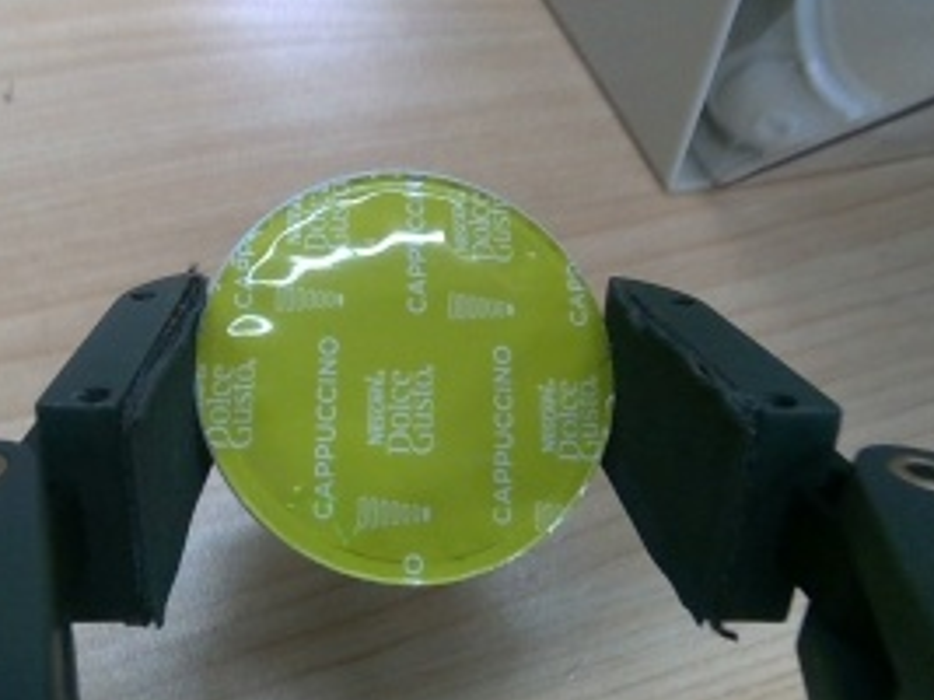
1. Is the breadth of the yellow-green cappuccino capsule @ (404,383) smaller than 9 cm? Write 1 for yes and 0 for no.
1
